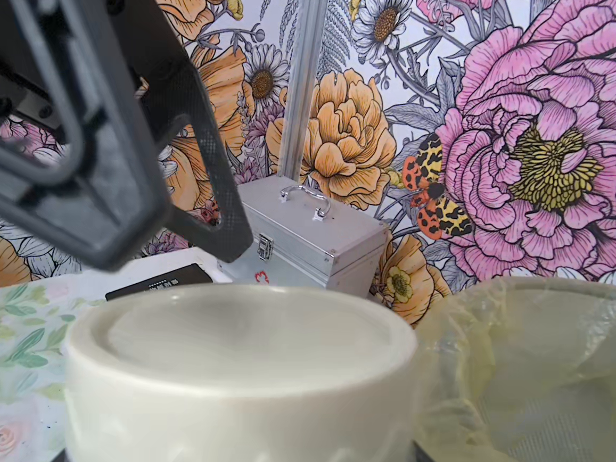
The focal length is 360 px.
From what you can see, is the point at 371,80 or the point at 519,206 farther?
the point at 371,80

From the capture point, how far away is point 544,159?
510mm

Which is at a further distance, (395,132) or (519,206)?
(395,132)

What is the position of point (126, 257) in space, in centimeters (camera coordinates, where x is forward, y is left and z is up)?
(6.3, 3.5, -0.5)

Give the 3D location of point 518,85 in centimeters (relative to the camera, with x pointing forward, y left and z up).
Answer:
(51.7, -25.6, 16.7)

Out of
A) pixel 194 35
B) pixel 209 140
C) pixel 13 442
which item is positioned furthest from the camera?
pixel 194 35

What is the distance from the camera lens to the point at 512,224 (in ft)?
1.807

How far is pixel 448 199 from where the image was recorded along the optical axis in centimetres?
60.8

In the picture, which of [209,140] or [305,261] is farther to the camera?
[305,261]

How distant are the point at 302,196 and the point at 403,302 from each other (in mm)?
265

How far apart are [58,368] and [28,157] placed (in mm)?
501

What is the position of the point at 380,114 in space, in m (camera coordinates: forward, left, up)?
(0.674, -0.119, 0.188)

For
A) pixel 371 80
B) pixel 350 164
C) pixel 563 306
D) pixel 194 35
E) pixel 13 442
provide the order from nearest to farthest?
pixel 563 306
pixel 13 442
pixel 194 35
pixel 371 80
pixel 350 164

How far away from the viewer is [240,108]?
0.729 metres

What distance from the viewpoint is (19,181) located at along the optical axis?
60mm

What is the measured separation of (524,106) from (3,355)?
755 mm

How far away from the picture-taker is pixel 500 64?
528 millimetres

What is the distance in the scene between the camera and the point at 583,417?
1.075ft

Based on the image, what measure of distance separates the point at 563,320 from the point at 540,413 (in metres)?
0.089

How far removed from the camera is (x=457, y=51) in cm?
56.5

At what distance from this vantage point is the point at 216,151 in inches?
6.26

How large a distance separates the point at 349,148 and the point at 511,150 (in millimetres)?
282

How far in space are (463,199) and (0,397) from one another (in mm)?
686
